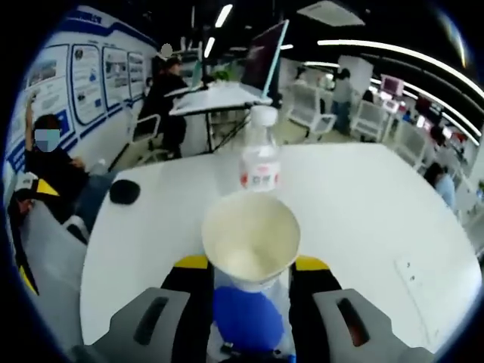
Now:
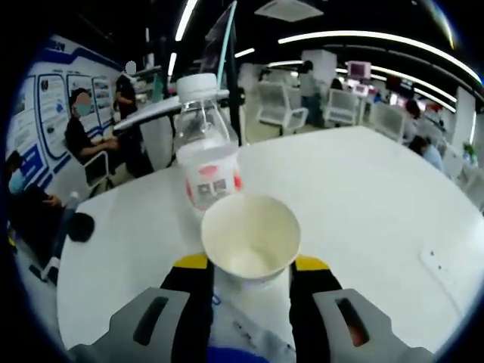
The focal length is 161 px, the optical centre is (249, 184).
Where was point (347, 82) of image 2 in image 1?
[379, 94]
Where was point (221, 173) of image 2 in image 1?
[269, 172]
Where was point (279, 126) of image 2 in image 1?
[306, 128]
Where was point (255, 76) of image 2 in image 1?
[290, 72]
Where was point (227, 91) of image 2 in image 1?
[270, 100]
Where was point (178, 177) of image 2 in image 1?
[221, 164]
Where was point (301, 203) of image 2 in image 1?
[313, 200]
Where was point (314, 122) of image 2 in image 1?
[341, 129]
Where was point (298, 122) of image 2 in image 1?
[325, 127]
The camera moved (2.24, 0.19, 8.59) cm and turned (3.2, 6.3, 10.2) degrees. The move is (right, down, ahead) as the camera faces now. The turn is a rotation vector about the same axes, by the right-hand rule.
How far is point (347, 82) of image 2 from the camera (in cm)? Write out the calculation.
In image 1: (379, 94)
Lens distortion: too large to triangulate
Depth ≈ 227.5 cm
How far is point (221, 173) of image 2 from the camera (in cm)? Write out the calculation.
In image 1: (269, 172)
Lens distortion: small
Corrected for the turn = (269, 172) rotated by (-3.2, -6.3, -10.2) degrees = (250, 179)
Disparity in x = 250 - 221 = 29 px
Pixels from centre = 250 - 249 = 1 px
Depth = (focal length · move right - pixels from centre · move ahead) / disparity = (161 · 2.24 - 1 · 8.59) / 29 = (360.64 - 8.59) / 29 = 352.05 / 29 = 12.1 cm
